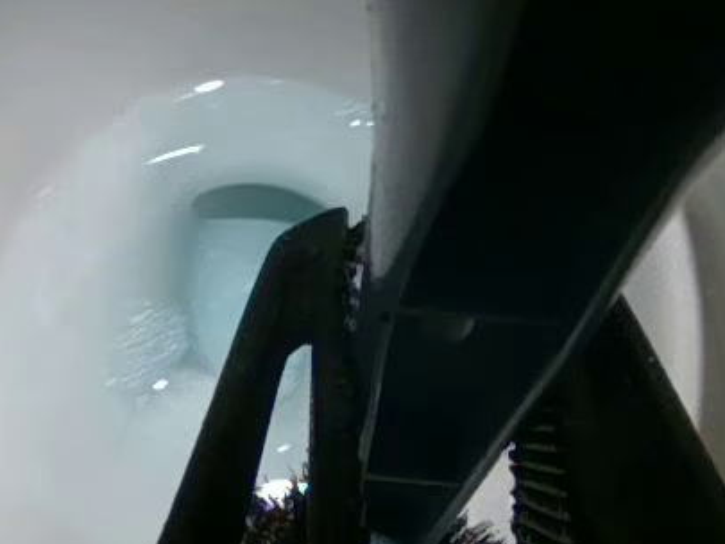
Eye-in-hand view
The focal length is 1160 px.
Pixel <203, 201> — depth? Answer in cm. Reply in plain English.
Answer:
The range from the camera to pixel <203, 201> is 45.9 centimeters.
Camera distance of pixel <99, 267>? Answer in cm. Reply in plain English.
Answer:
Pixel <99, 267> has a depth from the camera of 42.8 centimeters.
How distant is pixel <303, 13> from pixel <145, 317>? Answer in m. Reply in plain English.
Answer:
The Euclidean distance from pixel <145, 317> to pixel <303, 13> measures 0.131 meters.
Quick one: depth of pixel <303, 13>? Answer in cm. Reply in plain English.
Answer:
From the viewpoint of this photo, pixel <303, 13> is 39.7 centimeters away.
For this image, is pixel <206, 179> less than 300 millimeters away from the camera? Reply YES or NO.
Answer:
NO
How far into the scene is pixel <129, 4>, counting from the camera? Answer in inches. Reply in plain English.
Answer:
The estimated depth of pixel <129, 4> from the camera is 15.2 inches.
